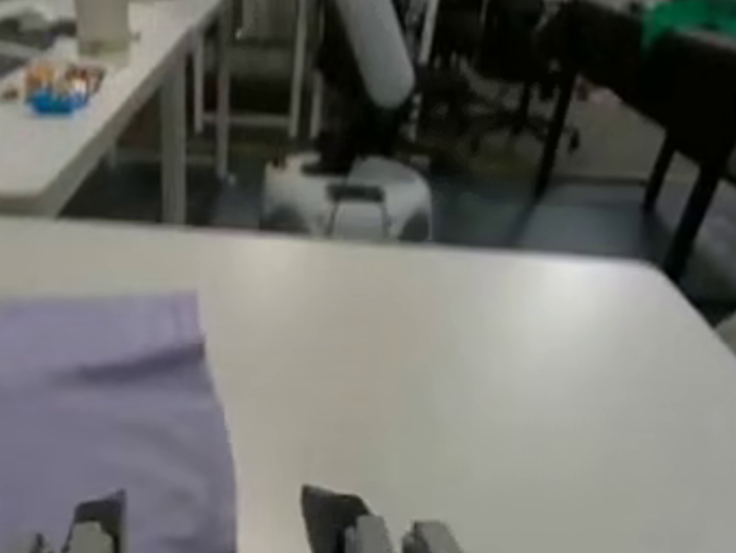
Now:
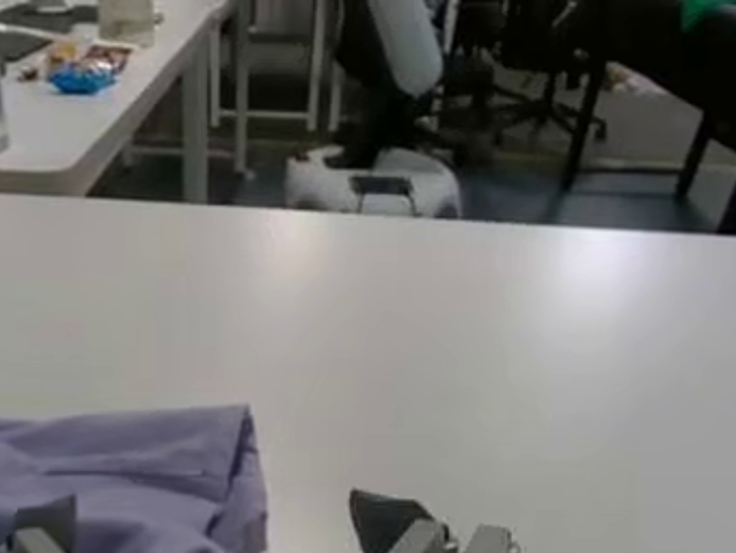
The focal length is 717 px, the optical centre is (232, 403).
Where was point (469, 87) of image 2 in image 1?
[445, 97]
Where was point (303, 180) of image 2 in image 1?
[279, 189]
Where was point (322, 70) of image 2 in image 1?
[304, 75]
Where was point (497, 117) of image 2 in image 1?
[474, 125]
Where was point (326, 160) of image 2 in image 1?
[304, 168]
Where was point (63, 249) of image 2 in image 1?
[32, 270]
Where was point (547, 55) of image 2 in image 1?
[523, 64]
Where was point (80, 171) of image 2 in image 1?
[53, 194]
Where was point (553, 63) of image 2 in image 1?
[527, 74]
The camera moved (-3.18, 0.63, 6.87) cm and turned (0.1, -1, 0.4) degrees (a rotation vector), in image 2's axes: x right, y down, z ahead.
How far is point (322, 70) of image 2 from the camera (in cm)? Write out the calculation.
Same point in image 1: (304, 75)
Lens distortion: small
Without the rotation = (304, 75) rotated by (-0.1, 1, -0.4) degrees = (314, 75)
Parallax in x = 314 − 322 = -8 px, too small to triangulate
Estimated depth ≈ 356.0 cm
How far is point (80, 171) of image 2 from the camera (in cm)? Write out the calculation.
Same point in image 1: (53, 194)
Lens distortion: small
Without the rotation = (53, 194) rotated by (-0.1, 1, -0.4) degrees = (65, 197)
Parallax in y = 197 − 171 = 26 px
Pixels from centre = 197 − 403 = -206 px
Depth = (focal length × move down − pixels from centre × move ahead) / parallax = (717 × 0.63 − (-206) × 6.87) / 26 = (451.71 − (-1415.22)) / 26 = 1866.93 / 26 = 71.8 cm
